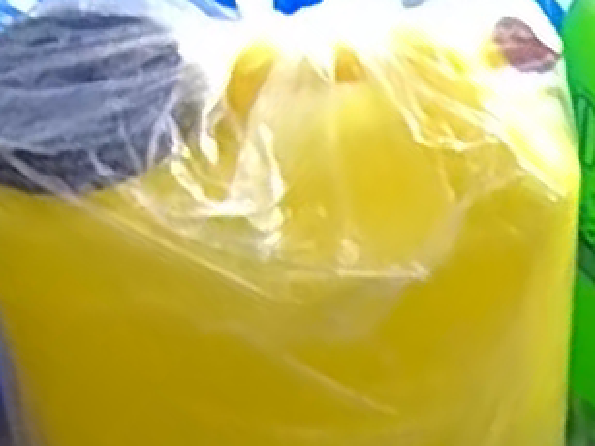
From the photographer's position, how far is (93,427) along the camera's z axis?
0.817 m

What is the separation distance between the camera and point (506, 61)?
71.6 centimetres

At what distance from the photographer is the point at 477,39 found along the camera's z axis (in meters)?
0.745

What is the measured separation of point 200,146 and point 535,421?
29.1 cm

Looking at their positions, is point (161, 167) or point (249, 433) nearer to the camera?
point (161, 167)

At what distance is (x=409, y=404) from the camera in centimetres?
77.8

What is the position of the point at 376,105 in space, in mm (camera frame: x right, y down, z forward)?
(42, -63, 710)

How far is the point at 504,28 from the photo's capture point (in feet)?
2.399

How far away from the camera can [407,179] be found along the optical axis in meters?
0.707

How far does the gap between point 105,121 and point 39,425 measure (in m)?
0.221

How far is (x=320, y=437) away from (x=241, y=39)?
240 mm

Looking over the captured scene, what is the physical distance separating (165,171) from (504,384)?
246 mm

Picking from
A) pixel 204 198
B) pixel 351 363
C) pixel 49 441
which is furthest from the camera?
pixel 49 441

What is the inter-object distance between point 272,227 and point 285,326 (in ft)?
0.192

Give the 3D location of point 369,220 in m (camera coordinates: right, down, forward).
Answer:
(0.038, -0.002, 0.707)

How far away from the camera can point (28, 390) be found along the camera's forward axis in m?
0.799

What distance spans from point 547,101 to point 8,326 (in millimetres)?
323

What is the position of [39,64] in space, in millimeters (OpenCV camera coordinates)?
(-136, -85, 733)

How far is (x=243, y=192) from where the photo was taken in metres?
0.686

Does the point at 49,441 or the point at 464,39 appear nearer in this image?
the point at 464,39

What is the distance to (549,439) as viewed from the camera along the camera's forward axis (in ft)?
2.831

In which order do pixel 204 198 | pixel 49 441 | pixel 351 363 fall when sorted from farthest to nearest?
pixel 49 441
pixel 351 363
pixel 204 198

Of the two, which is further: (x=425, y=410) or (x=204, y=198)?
(x=425, y=410)
